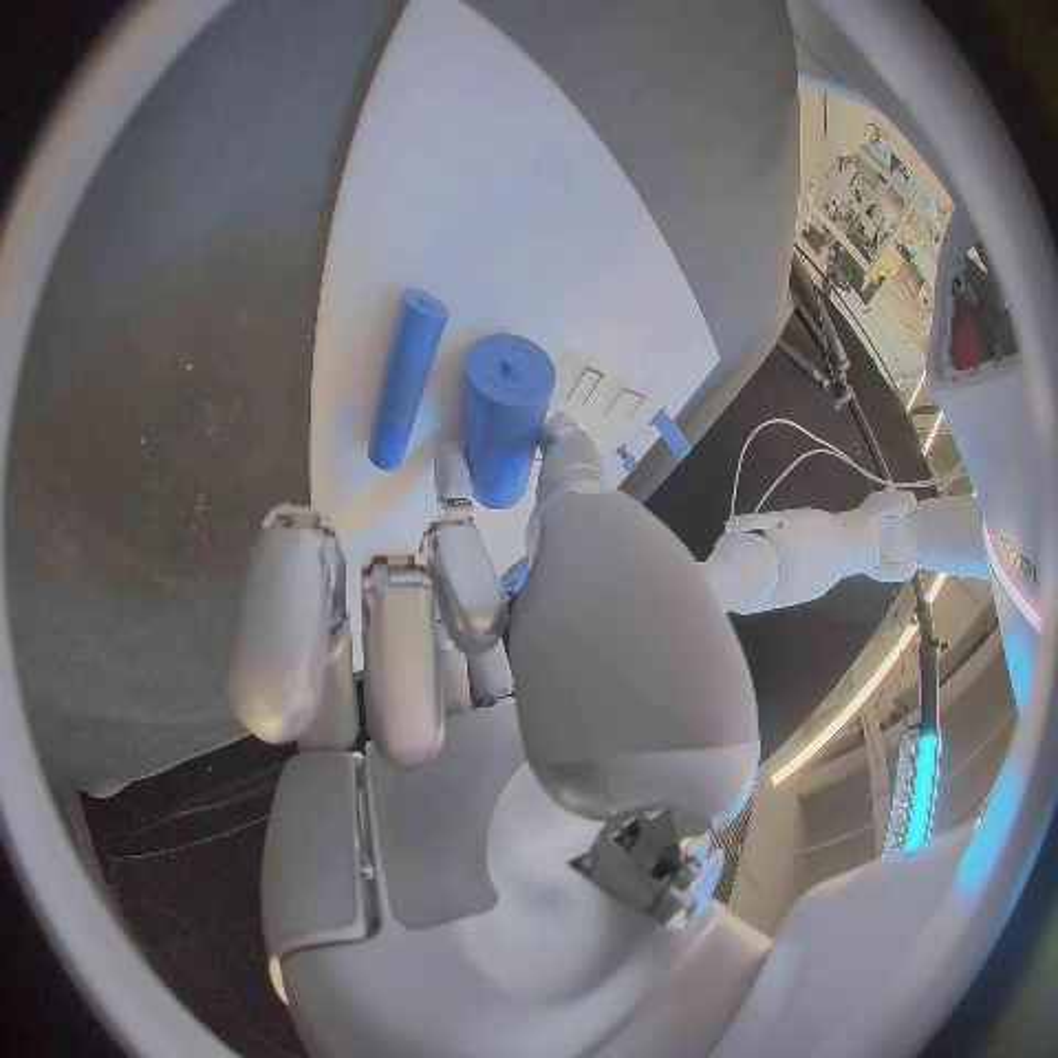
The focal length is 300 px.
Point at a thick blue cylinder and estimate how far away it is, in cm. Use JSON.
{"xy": [419, 320], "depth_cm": 7.2}
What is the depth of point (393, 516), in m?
0.150
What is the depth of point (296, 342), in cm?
6.7
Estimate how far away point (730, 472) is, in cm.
64.8
